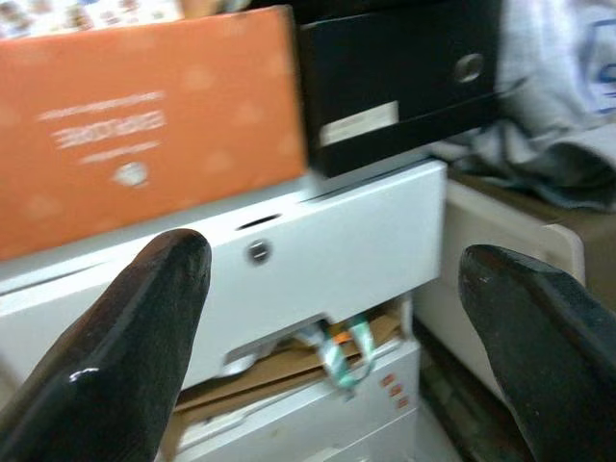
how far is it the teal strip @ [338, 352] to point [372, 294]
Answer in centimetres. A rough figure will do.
10 cm
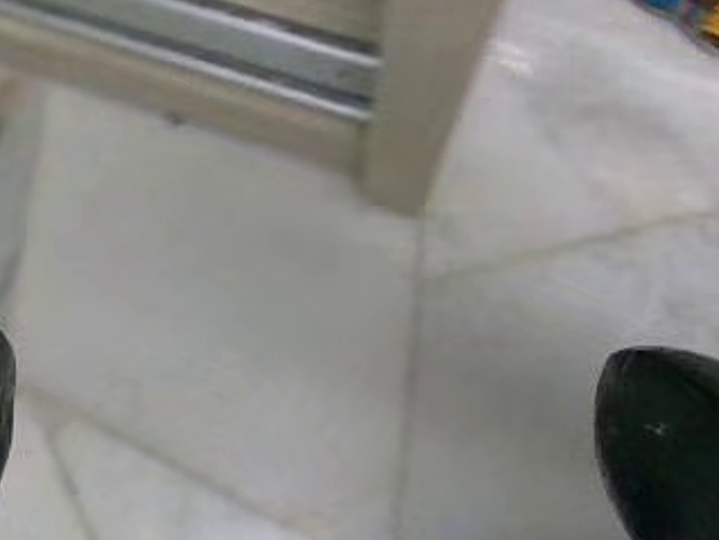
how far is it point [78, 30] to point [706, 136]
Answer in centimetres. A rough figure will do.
45 cm
